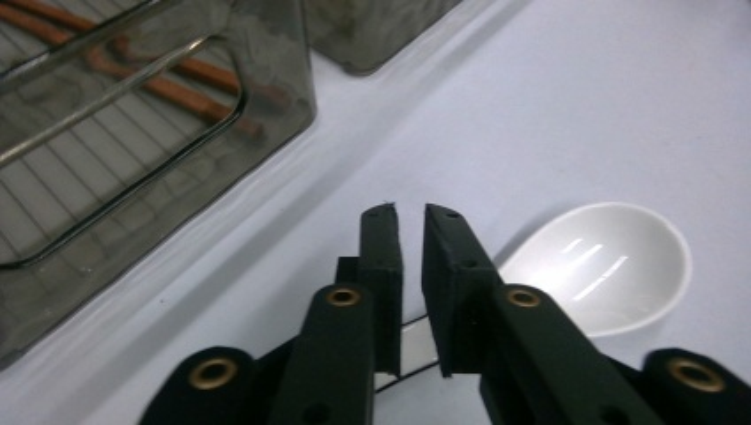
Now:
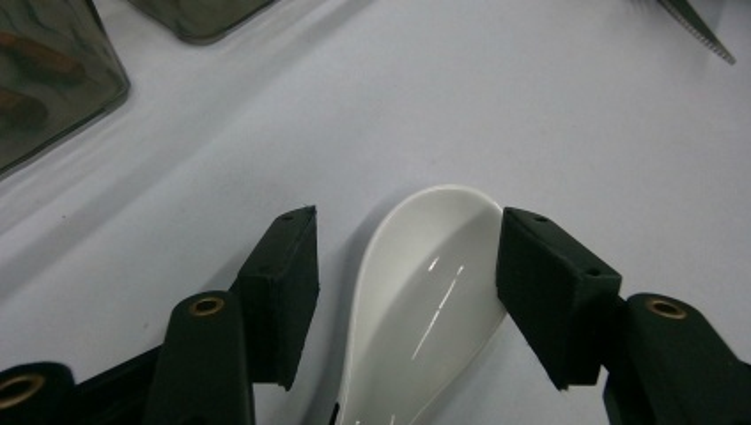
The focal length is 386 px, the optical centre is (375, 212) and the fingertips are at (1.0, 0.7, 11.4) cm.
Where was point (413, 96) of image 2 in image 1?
[540, 113]
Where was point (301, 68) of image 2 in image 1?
[442, 91]
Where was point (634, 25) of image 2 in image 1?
out of view
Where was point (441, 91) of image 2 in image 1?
[565, 108]
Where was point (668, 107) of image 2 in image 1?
out of view
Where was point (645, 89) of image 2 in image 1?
out of view
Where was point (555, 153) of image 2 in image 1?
[679, 162]
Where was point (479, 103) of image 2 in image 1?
[601, 118]
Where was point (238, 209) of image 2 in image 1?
[402, 207]
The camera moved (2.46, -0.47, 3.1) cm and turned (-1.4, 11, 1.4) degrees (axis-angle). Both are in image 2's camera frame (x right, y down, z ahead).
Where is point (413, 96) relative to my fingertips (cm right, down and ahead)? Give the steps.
Match in image 1: (540, 113)
Lens distortion: small
Corrected for the turn = (540, 113) rotated by (1.4, -11, -1.4) degrees = (456, 106)
Disparity in x = 456 − 413 = 43 px
Pixels from centre = 456 − 375 = 81 px
Depth = (focal length × move right − pixels from centre × move ahead) / disparity = (386 × 2.46 − 81 × 3.1) / 43 = (949.56 − 251.1) / 43 = 698.46 / 43 = 16.2 cm
Right of the camera = (x − centre x) × depth / focal length = (413 − 375) × 16.2 / 386 = 1.6 cm
Down from the camera = (y − centre y) × depth / focal length = (96 − 212) × 16.2 / 386 = -4.9 cm
Offset = (right, down, depth) − fingertips = (1.6, -4.9, 16.2) − (1.0, 0.7, 11.4) = (0.6, -5.6, 4.8) cm
If I closed now, would that point be between the fingertips? no
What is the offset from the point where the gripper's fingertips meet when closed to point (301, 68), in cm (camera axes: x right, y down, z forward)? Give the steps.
Match in image 1: (442, 91)
Lens distortion: small
Corrected for the turn = (442, 91) rotated by (1.4, -11, -1.4) degrees = (364, 82)
Disparity in x = 364 − 301 = 63 px
Pixels from centre = 364 − 375 = -11 px
Depth = (focal length × move right − pixels from centre × move ahead) / disparity = (386 × 2.46 − (-11) × 3.1) / 63 = (949.56 − (-34.1)) / 63 = 983.66 / 63 = 15.6 cm
Right of the camera = (x − centre x) × depth / focal length = (301 − 375) × 15.6 / 386 = -3.0 cm
Down from the camera = (y − centre y) × depth / focal length = (68 − 212) × 15.6 / 386 = -5.8 cm
Offset = (right, down, depth) − fingertips = (-3.0, -5.8, 15.6) − (1.0, 0.7, 11.4) = (-4.0, -6.5, 4.2) cm
If I closed now, would that point be between the fingertips? no
